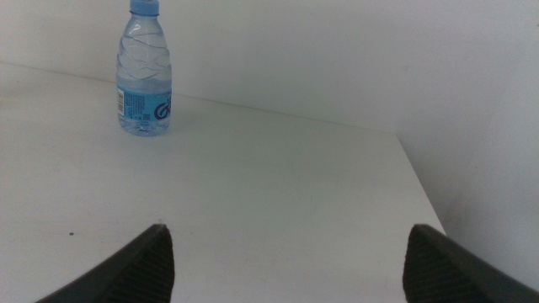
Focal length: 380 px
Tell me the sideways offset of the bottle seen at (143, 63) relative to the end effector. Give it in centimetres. 15.9 centimetres to the left.
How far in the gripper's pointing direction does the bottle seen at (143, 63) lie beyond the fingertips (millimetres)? 365 millimetres.
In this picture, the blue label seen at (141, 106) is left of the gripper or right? Left.
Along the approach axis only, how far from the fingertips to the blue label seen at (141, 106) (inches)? 14.6 inches.
